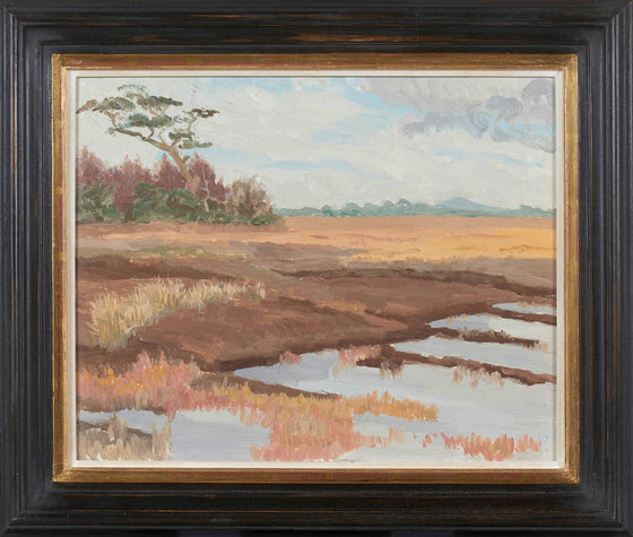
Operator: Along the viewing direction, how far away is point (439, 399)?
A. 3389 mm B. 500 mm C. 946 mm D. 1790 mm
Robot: C.
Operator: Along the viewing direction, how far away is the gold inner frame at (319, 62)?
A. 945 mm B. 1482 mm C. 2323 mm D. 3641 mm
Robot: A.
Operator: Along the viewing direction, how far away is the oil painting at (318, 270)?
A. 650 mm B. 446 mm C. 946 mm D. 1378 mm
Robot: C.
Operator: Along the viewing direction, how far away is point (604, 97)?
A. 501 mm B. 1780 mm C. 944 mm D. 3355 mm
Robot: C.
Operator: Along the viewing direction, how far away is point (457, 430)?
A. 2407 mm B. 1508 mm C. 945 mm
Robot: C.
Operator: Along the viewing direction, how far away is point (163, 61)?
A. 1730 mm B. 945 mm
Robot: B.
